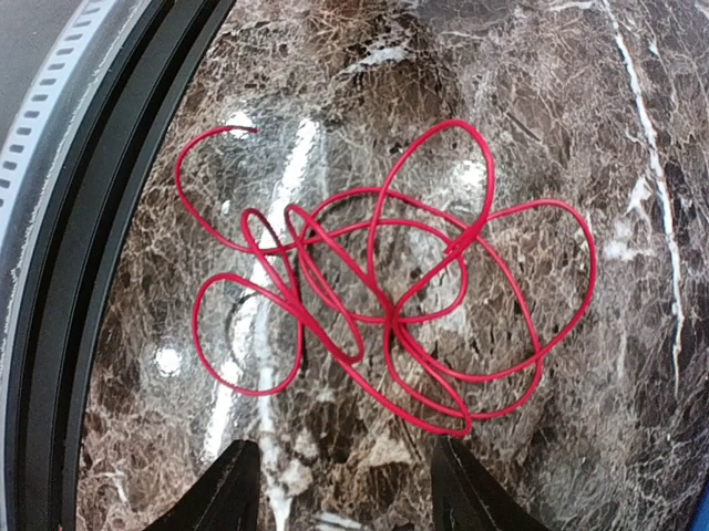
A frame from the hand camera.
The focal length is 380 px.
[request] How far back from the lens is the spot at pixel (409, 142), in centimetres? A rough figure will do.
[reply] ~14 cm.
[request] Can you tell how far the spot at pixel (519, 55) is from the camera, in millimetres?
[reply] ~137 mm.
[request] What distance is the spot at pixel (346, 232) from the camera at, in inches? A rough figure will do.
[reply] ~5 in.
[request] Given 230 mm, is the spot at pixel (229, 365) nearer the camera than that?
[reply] Yes.
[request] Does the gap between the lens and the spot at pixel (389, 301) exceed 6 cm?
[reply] Yes.
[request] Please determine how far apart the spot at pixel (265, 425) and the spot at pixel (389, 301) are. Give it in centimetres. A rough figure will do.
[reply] ~6 cm.
